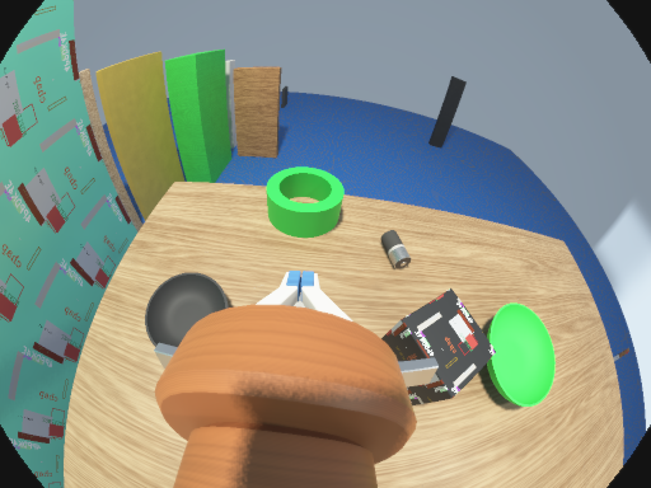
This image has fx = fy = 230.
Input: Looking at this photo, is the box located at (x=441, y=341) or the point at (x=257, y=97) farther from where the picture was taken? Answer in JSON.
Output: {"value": "point at (x=257, y=97)"}
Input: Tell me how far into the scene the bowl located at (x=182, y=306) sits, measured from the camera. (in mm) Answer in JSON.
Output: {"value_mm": 226}
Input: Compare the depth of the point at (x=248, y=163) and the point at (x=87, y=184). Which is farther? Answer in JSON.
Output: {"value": "point at (x=248, y=163)"}
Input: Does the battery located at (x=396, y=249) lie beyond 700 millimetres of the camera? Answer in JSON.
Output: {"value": false}
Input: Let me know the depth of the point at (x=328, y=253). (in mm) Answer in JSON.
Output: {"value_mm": 311}
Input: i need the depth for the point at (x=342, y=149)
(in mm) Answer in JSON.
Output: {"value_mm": 2136}
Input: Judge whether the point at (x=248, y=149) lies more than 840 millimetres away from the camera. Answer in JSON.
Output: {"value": true}
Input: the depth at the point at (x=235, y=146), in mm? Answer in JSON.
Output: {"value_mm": 1969}
